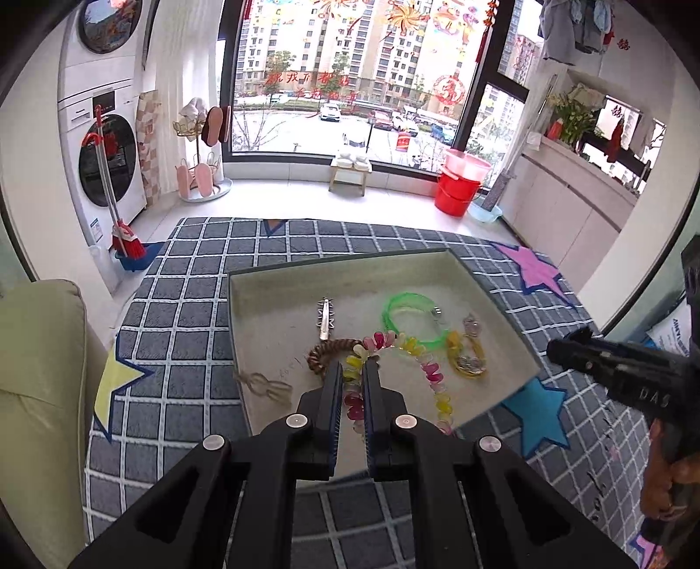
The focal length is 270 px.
Input: How far into the scene is the point at column 349, row 185, counting from the camera?
(A) 1821 millimeters
(B) 1216 millimeters
Output: A
Input: How much more distant from the viewpoint is the point at column 436, row 136 than the point at column 305, row 465?
(A) 867 millimeters
(B) 6238 millimeters
(C) 3231 millimeters
(D) 1674 millimeters
Output: D
Input: please estimate depth for the point at column 307, row 427
(A) 73 millimeters
(B) 50 millimeters
Output: A
Input: What's the camera's distance to the point at column 163, row 117?
(A) 1049 millimeters
(B) 482 millimeters
Output: A
Input: What is the distance between the camera and the point at column 286, row 296?
(A) 284 millimeters
(B) 132 millimeters
Output: A
Input: Quick check: how far is the point at column 307, row 427 from the point at column 305, row 465? I need it in mm. Roughly is fine.
Output: 13 millimeters.
